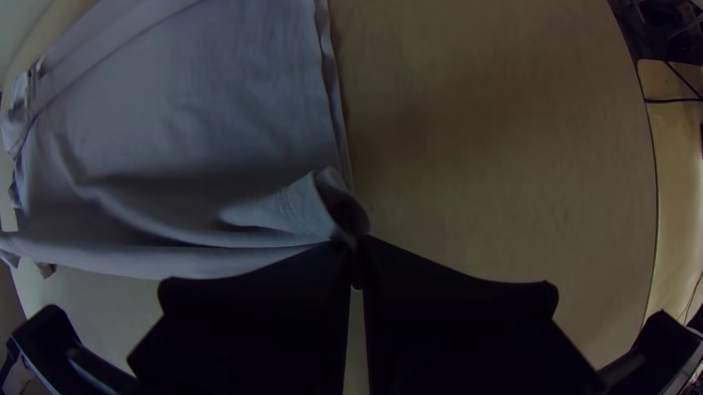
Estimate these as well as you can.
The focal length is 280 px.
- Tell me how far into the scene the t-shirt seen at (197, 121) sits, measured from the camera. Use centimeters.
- About 17 centimeters.
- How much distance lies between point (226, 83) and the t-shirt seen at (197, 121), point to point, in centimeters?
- ~3 centimeters
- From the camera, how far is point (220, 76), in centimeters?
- Somewhere near 17 centimeters.
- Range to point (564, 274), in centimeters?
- About 17 centimeters.
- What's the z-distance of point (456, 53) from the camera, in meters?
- It's roughly 0.16 meters from the lens.
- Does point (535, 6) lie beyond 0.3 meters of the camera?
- no
